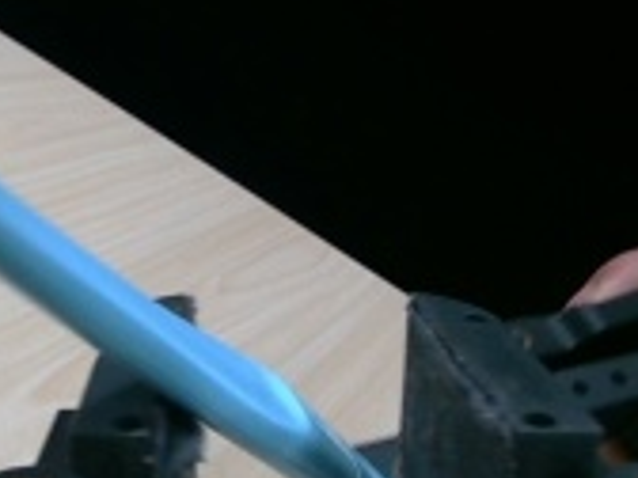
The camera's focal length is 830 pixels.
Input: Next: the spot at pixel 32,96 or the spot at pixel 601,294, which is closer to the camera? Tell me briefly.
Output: Looks like the spot at pixel 601,294.
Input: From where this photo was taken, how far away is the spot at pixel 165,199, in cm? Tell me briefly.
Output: Around 48.6 cm.
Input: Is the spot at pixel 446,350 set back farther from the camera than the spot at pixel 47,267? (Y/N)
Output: Y.
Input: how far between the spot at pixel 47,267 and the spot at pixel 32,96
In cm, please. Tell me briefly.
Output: approx 49.4 cm
